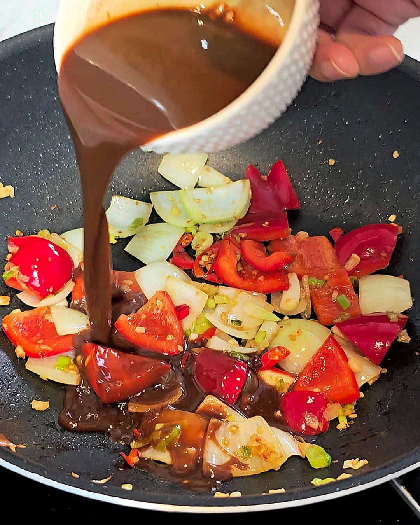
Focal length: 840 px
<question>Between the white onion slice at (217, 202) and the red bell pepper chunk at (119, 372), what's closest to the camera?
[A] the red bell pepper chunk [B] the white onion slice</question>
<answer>[A] the red bell pepper chunk</answer>
